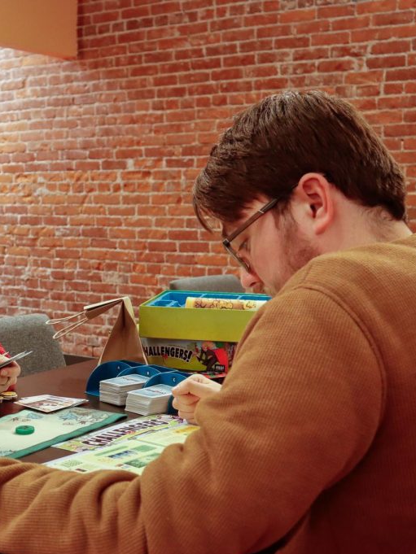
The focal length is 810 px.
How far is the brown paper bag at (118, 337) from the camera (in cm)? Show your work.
Opposite edges: (52, 337), (134, 315)
Actual span ≈ 22.2 cm
Span in pixels = √((134 − 52)² + (337 − 315)²) = 85 px
Depth = focal length × actual span ÷ span in pixels = 810 × 22.2 ÷ 85 = 211.6 cm
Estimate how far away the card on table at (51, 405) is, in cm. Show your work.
Opposite edges: (15, 403), (87, 400)
Actual span ≈ 16.0 cm
Span in pixels = √((87 − 15)² + (403 − 400)²) = 72 px
Depth = focal length × actual span ÷ span in pixels = 810 × 16.0 ÷ 72 = 180.0 cm
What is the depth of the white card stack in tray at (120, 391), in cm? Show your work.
Opposite edges: (99, 387), (149, 377)
Actual span ≈ 11.5 cm
Span in pixels = √((149 − 99)² + (387 − 377)²) = 51 px
Depth = focal length × actual span ÷ span in pixels = 810 × 11.5 ÷ 51 = 182.6 cm
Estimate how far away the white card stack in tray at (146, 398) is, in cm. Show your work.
Opposite edges: (125, 404), (171, 397)
Actual span ≈ 10.1 cm
Span in pixels = √((171 − 125)² + (404 − 397)²) = 47 px
Depth = focal length × actual span ÷ span in pixels = 810 × 10.1 ÷ 47 = 174.1 cm
